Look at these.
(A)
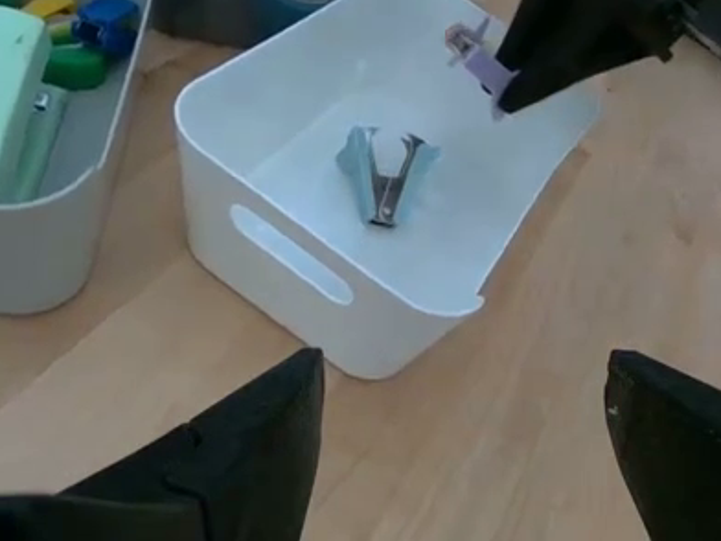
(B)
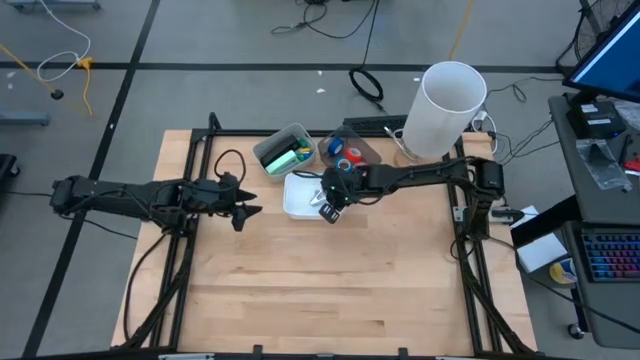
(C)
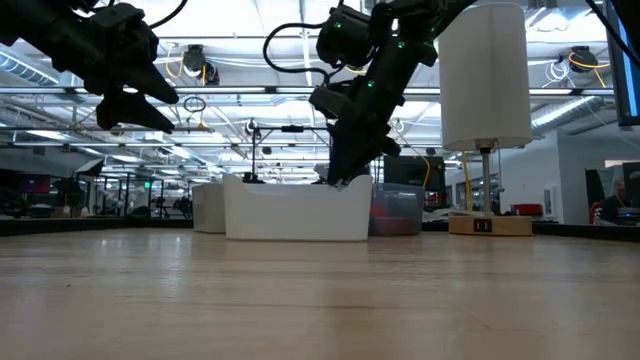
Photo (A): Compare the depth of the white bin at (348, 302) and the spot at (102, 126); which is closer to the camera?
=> the white bin at (348, 302)
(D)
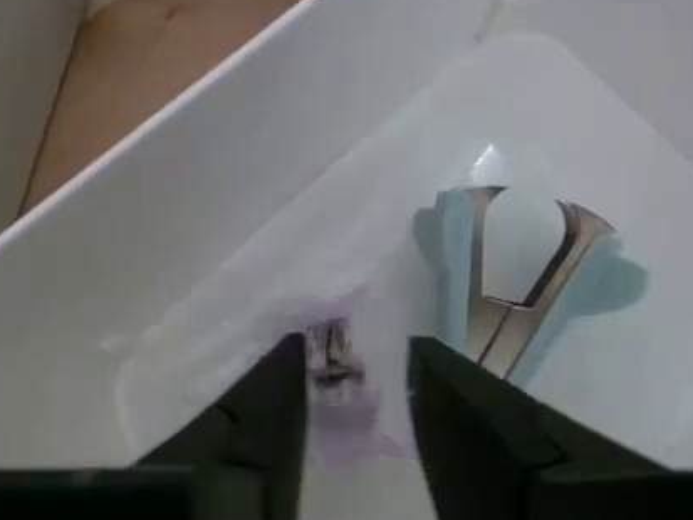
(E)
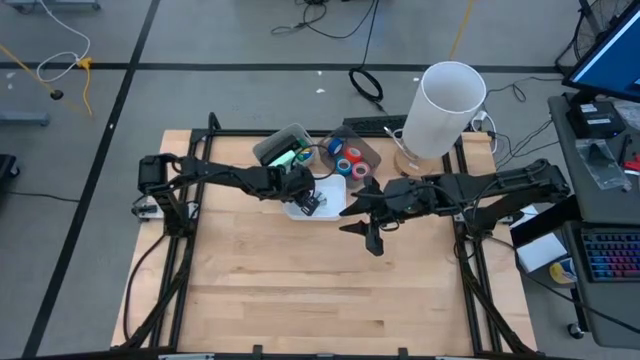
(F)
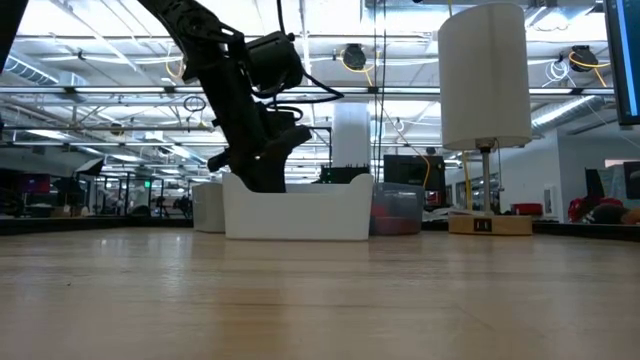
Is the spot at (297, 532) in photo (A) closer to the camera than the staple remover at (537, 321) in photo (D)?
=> yes
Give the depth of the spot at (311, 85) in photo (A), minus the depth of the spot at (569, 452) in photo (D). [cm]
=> 25.2 centimetres
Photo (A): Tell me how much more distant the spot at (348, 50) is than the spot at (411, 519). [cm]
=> 8.4 centimetres
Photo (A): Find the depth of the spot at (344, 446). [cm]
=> 25.5 centimetres
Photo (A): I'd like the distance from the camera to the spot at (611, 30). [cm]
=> 25.3 centimetres
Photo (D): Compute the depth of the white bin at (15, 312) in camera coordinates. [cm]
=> 8.5 centimetres
